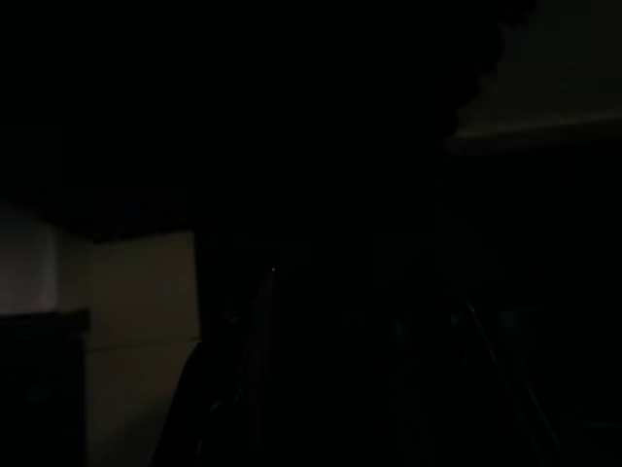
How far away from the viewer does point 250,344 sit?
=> From the lens, point 250,344 is about 7.5 centimeters away.
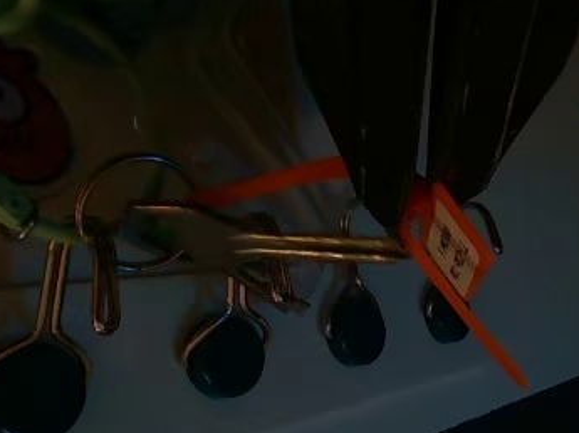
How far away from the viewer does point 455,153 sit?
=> From the lens, point 455,153 is about 8.9 centimeters away.
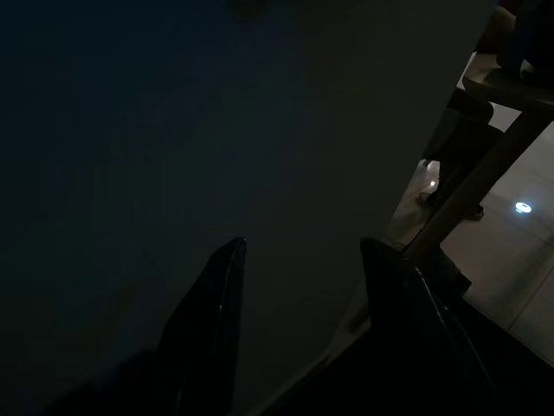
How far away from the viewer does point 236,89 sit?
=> From the lens, point 236,89 is about 21.6 centimeters away.
